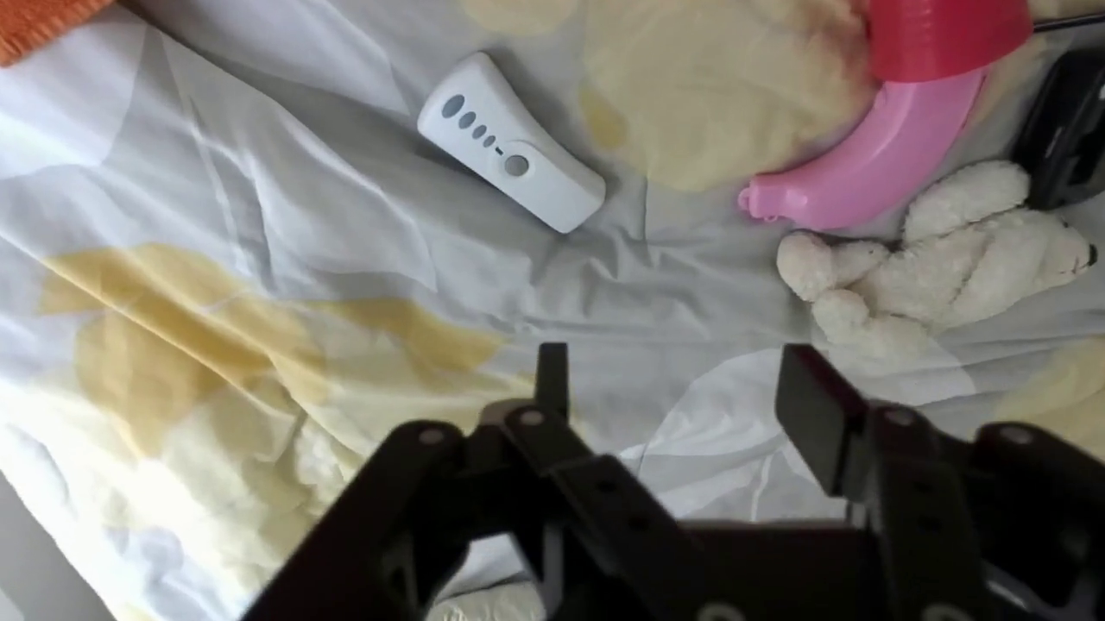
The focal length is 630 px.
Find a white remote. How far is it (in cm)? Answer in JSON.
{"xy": [553, 191], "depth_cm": 41.8}
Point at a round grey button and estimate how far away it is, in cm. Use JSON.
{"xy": [517, 166], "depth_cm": 40.1}
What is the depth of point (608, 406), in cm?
54.7
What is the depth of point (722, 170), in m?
0.43
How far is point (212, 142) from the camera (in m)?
0.35
